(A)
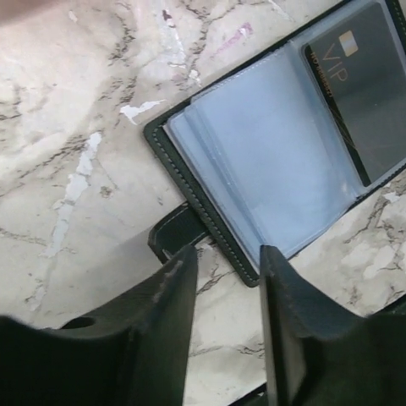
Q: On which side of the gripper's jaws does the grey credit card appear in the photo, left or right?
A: right
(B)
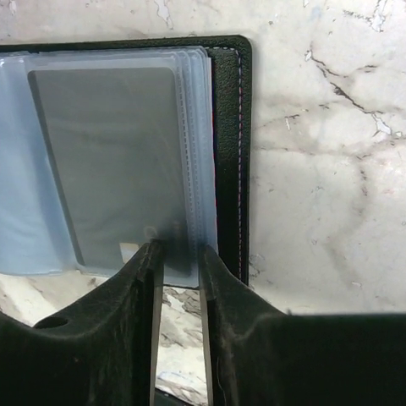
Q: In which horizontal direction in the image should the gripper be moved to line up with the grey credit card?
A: left
